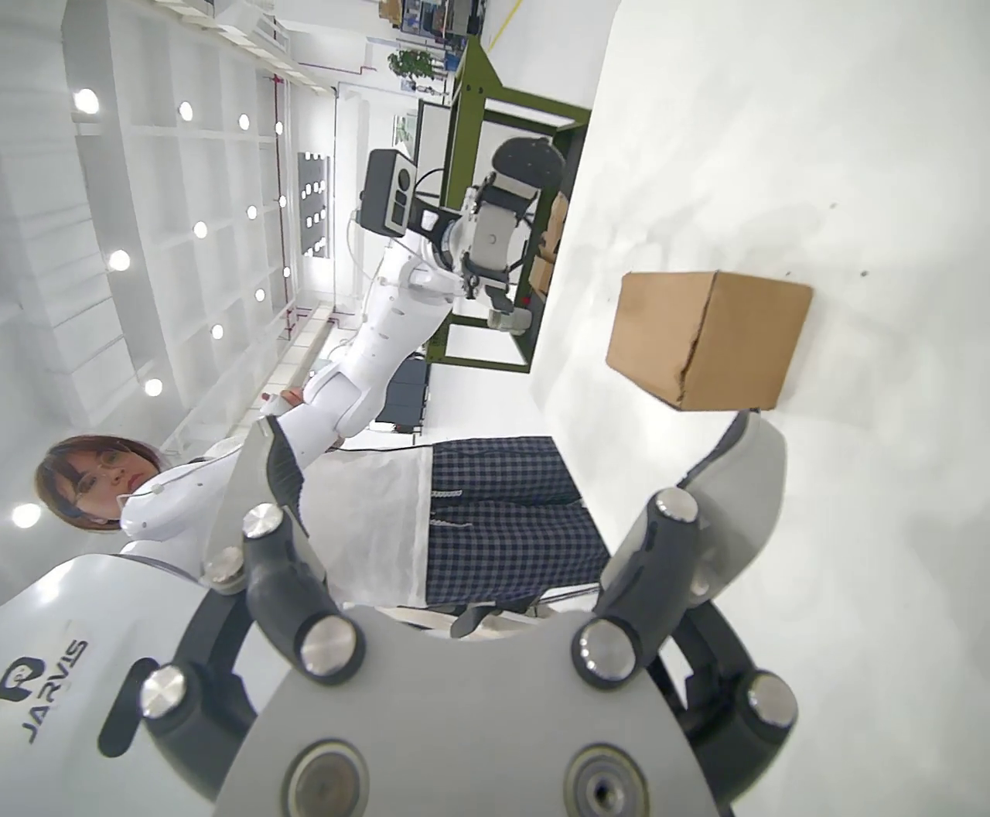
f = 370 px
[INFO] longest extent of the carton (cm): 12
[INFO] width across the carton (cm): 8
